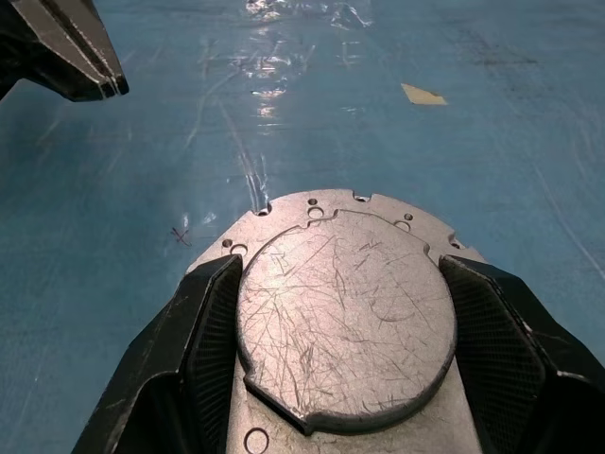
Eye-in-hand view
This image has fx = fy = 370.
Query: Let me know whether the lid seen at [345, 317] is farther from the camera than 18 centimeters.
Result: no
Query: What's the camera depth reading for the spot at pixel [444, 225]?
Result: The camera sees the spot at pixel [444, 225] at a depth of 11.5 centimeters.
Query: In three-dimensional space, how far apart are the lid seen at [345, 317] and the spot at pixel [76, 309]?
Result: Taking depth into account, the lid seen at [345, 317] and the spot at pixel [76, 309] are 11.2 centimeters apart.
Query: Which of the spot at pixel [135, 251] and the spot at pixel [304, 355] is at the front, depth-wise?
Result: Between the spot at pixel [135, 251] and the spot at pixel [304, 355], the one that comes first in depth is the spot at pixel [304, 355].
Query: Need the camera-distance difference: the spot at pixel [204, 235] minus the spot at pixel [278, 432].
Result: The distance from the camera to the spot at pixel [204, 235] exceeds that to the spot at pixel [278, 432] by 9.5 centimeters.
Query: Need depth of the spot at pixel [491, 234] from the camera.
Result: The distance from the camera to the spot at pixel [491, 234] is 17.4 centimeters.
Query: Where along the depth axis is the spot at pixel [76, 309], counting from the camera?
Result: The camera sees the spot at pixel [76, 309] at a depth of 14.3 centimeters.
